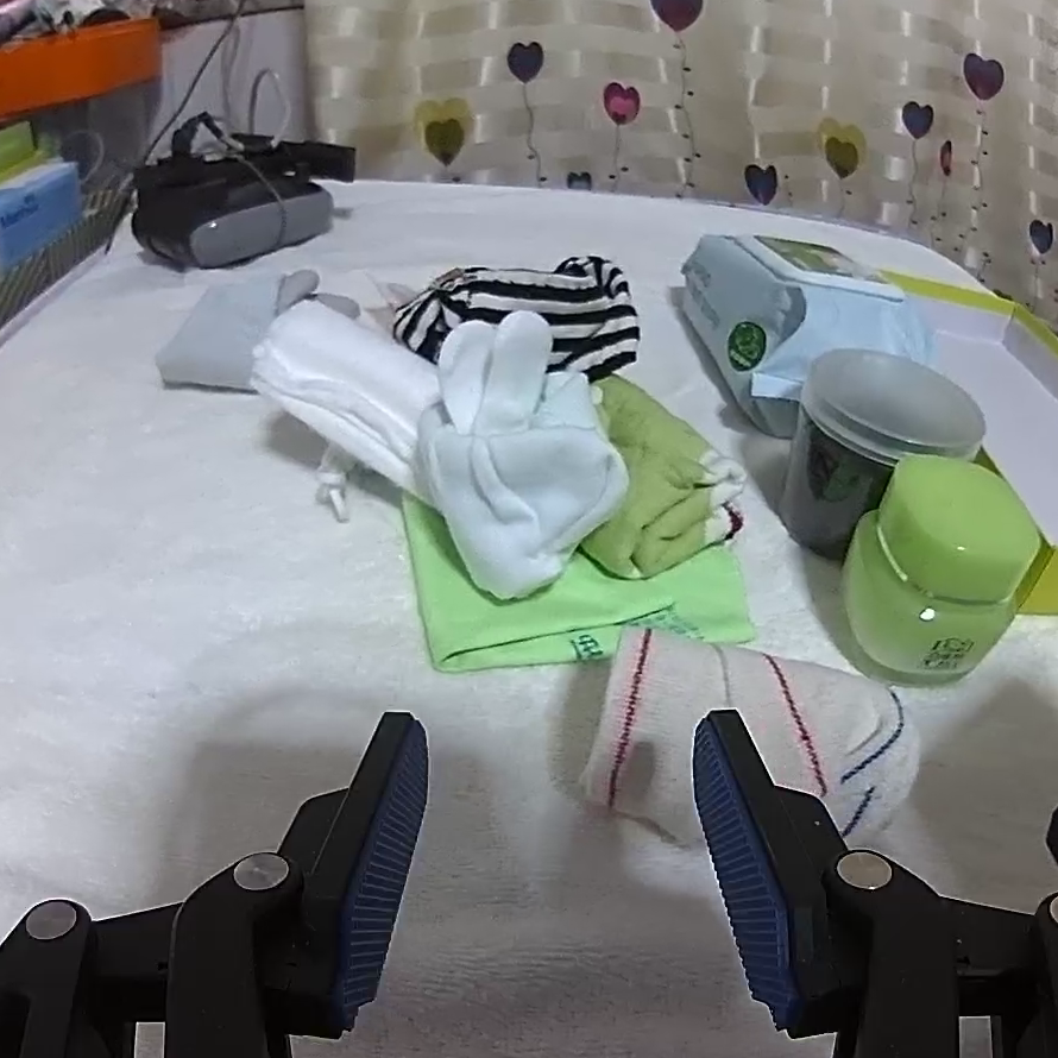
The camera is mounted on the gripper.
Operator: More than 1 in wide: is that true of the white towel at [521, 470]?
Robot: Yes
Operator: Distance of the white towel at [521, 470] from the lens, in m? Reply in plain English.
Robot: Measured from the camera, the white towel at [521, 470] is 0.198 m away.
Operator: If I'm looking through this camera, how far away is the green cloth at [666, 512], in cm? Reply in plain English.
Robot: Measured from the camera, the green cloth at [666, 512] is 23.1 cm away.
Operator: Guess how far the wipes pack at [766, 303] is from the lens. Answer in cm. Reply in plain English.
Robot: The distance from the camera to the wipes pack at [766, 303] is 30.9 cm.
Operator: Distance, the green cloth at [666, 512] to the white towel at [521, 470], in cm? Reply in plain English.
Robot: The vector from the green cloth at [666, 512] to the white towel at [521, 470] has a length of 5.6 cm.
